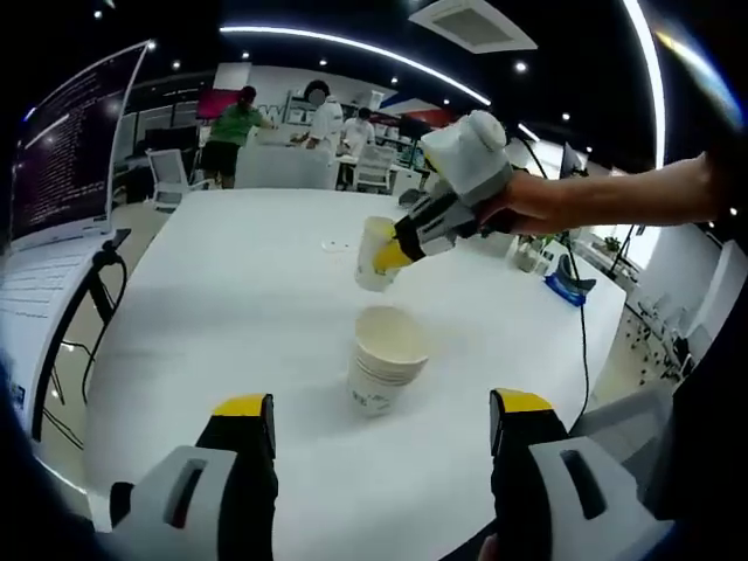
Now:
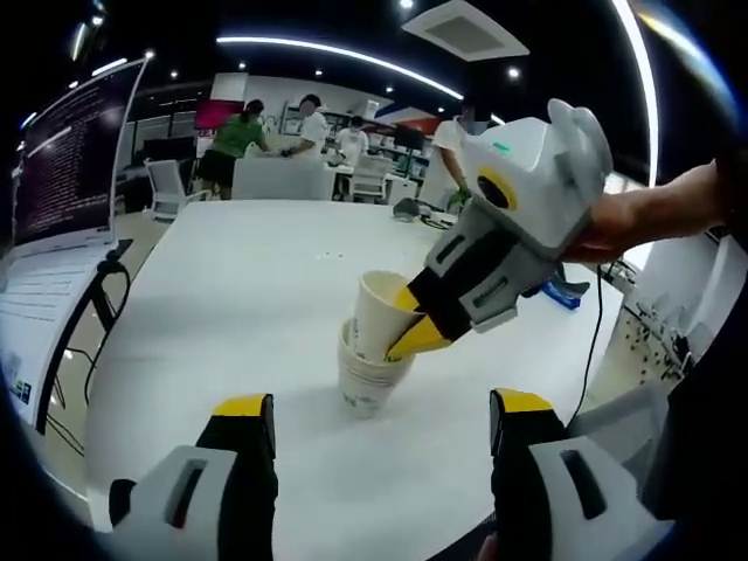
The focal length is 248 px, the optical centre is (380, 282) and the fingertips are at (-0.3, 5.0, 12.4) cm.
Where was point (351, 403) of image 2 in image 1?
[360, 402]
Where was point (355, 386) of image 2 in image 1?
[366, 384]
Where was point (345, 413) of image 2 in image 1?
[353, 411]
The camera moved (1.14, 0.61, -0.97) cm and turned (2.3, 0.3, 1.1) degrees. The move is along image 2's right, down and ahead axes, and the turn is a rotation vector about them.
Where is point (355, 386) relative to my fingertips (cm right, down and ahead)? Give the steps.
Match in image 1: (366, 384)
Lens distortion: small
Without the rotation = (366, 384) rotated by (-2.3, -0.3, -1.1) degrees = (367, 396)
Disparity in x = 367 - 355 = 12 px
Pixels from centre = 367 - 380 = -13 px
Depth = (focal length × move right - pixels from centre × move ahead) / disparity = (248 × 1.14 - (-13) × (-0.97)) / 12 = (282.72 - 12.61) / 12 = 270.11 / 12 = 22.5 cm
Right of the camera ≈ -2.4 cm
Down from the camera ≈ 10.1 cm
Offset = (right, down, depth) - fingertips = (-2.4, 10.1, 22.5) - (-0.3, 5.0, 12.4) = (-2.1, 5.1, 10.1) cm
Would closing now pinch that exact spot? no
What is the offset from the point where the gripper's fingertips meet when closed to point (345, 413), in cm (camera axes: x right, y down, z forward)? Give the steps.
Match in image 1: (353, 411)
Lens distortion: too large to triangulate
Depth ≈ 26.9 cm
Right of the camera ≈ -4.2 cm
Down from the camera ≈ 15.8 cm
Offset = (right, down, depth) - fingertips = (-4.2, 15.8, 26.9) - (-0.3, 5.0, 12.4) = (-3.9, 10.8, 14.5) cm
Would closing now pinch that exact spot? no
